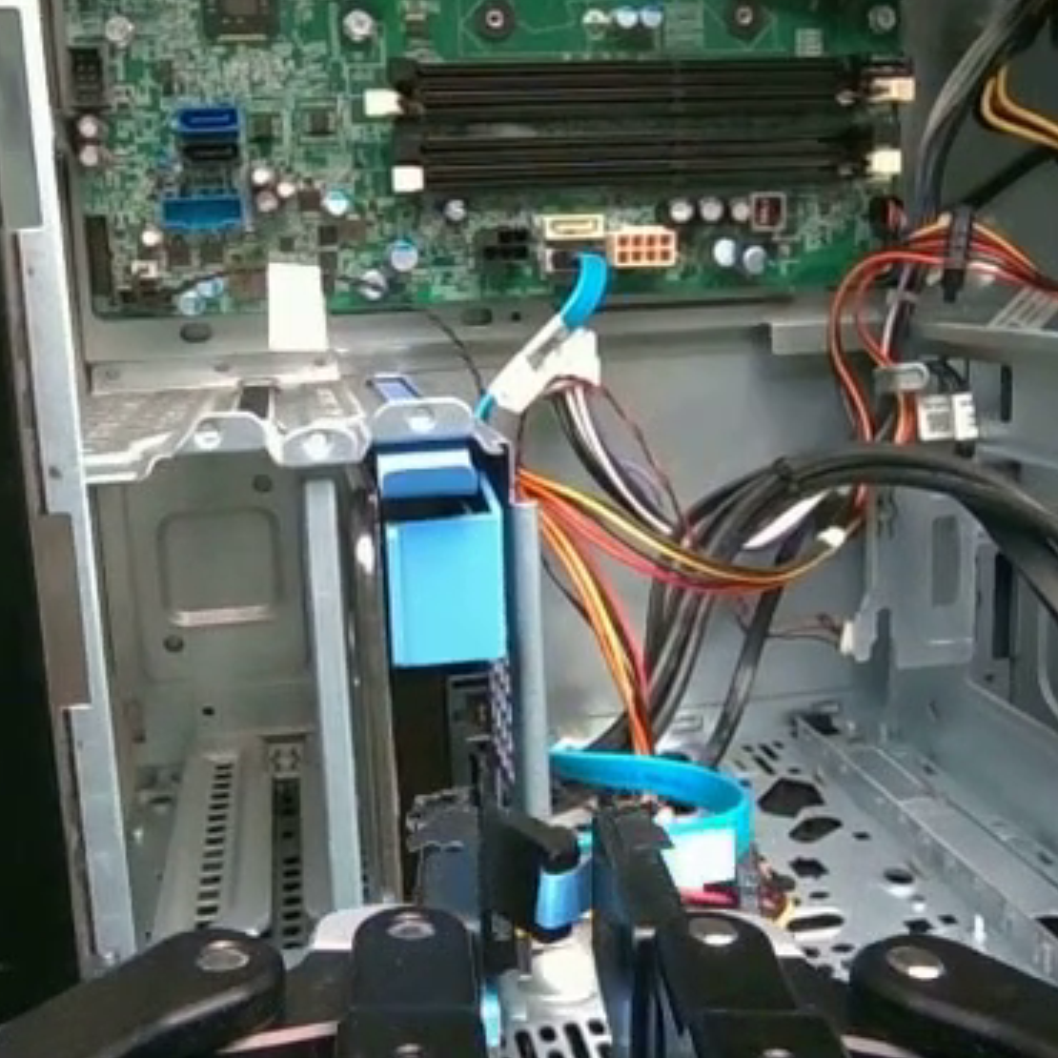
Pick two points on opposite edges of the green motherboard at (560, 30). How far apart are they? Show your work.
Physical size ≈ 24.5 cm
Edges: (64, 30), (896, 30)
Apparent size = 896 − 64 = 832 px
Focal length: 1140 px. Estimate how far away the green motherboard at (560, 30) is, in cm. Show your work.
Distance from the camera = focal length × physical size / apparent size = 1140 × 24.5 / 832 = 33.6 cm
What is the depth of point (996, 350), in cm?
31.0
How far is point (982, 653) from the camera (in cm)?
38.7
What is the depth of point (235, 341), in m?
0.338
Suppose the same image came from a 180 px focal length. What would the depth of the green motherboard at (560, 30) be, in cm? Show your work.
Distance from the camera = focal length × physical size / apparent size = 180 × 24.5 / 832 = 5.3 cm
